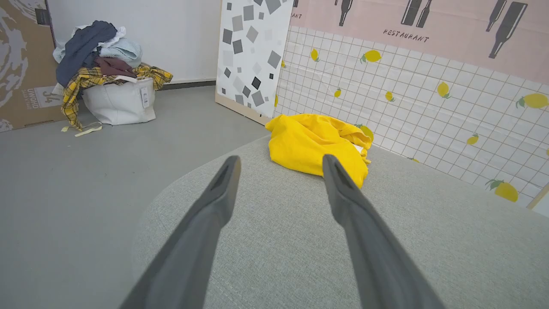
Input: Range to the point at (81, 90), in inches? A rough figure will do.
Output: 39 in
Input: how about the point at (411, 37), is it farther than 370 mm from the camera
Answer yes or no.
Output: yes
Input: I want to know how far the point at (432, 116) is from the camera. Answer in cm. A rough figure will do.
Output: 85 cm
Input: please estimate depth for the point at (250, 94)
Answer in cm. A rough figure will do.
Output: 138 cm
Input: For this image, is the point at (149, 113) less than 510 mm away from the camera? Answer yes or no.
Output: no
